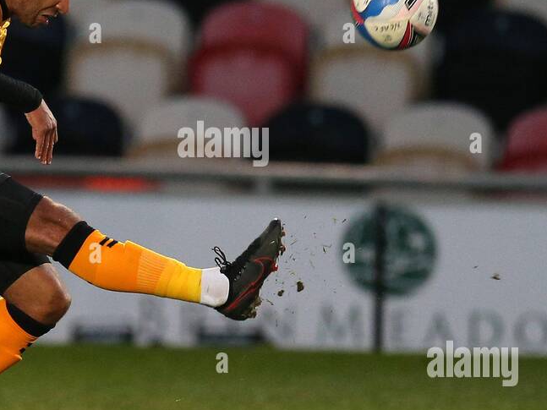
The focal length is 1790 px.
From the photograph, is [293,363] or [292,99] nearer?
[293,363]

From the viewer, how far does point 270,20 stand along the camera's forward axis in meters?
12.0

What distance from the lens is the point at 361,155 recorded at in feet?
36.5

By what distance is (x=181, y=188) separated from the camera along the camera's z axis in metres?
10.5

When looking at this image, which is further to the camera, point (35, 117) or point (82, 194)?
point (82, 194)

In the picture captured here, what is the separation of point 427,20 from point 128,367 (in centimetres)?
335

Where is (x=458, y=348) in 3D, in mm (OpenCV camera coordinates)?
(1037, 805, 10083)

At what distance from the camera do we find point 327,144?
36.1 feet

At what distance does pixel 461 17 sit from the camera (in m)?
12.2

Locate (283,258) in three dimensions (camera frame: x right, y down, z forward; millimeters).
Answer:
(50, 266, 8946)

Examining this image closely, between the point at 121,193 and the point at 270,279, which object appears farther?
the point at 121,193

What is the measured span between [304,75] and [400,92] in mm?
712

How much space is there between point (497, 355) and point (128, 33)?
3.51 meters

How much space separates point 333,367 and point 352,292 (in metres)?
0.85

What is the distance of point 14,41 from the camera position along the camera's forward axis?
11.7m

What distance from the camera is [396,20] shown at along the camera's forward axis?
673cm

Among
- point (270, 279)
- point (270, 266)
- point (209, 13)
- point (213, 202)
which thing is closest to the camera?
point (270, 266)

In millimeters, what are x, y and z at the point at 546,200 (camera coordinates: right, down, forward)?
(1575, -25, 10385)

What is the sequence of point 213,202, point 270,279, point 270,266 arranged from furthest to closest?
point 213,202, point 270,279, point 270,266

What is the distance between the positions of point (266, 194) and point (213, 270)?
15.0 feet

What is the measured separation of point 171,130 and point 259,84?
0.97 m

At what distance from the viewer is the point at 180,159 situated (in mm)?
10814

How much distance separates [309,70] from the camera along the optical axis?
12.1m
